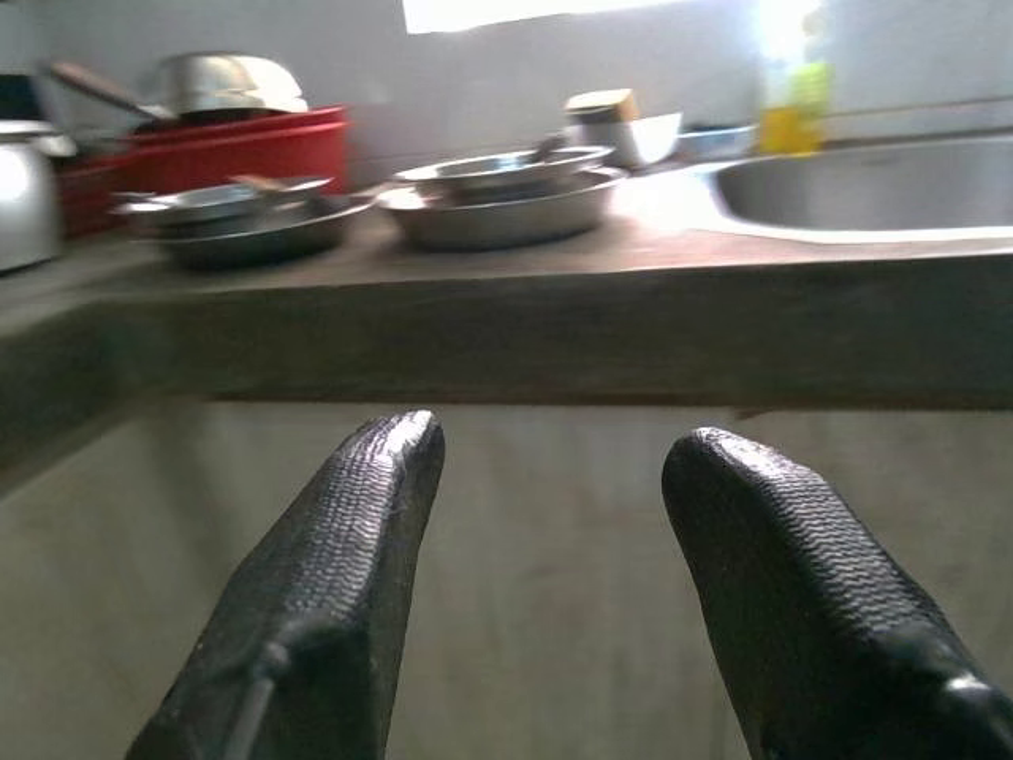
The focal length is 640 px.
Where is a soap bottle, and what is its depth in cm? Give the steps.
Location: (796, 70)
Opposite edges: (763, 75), (829, 80)
Size in pixels = √((829 − 763)² + (80 − 75)²) = 66 px
Physical size ≈ 7.3 cm
Depth = focal length × physical size ÷ size in pixels = 640 × 7.3 ÷ 66 = 70.8 cm
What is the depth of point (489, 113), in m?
0.898
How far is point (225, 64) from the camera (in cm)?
75.2
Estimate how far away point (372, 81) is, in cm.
91.4
